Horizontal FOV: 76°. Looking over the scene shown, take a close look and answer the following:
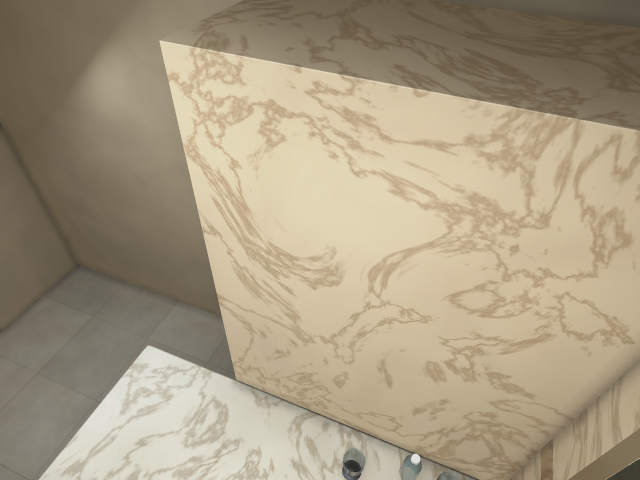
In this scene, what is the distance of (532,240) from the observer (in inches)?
27.10

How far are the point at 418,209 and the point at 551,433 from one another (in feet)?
2.357

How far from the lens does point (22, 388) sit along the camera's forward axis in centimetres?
241.8

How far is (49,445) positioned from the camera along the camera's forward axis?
2197 millimetres

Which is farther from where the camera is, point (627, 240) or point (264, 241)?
point (264, 241)

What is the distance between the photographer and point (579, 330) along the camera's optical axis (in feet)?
2.539

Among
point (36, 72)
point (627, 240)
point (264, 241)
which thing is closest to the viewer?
point (627, 240)

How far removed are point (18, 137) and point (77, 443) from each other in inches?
72.48

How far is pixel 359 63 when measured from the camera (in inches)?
26.10

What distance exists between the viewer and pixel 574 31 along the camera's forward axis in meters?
0.816

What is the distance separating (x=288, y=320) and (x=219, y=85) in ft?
2.128

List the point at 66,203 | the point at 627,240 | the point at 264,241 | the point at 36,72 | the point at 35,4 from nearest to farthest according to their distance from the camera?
the point at 627,240
the point at 264,241
the point at 35,4
the point at 36,72
the point at 66,203

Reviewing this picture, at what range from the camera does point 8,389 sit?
7.910ft

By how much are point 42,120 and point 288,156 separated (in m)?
2.034

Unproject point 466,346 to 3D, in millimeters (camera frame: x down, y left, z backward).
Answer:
(239, -329, -925)

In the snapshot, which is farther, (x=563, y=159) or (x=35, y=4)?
(x=35, y=4)

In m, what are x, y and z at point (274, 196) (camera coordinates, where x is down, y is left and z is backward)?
(-0.089, 0.094, -0.849)

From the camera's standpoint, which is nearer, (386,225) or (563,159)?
(563,159)

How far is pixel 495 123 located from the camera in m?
0.589

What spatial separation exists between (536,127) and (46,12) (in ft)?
6.482

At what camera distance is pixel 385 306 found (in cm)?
94.1

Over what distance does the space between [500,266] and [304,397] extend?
913mm

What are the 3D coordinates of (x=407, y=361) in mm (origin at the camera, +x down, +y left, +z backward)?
(309, -222, -1049)
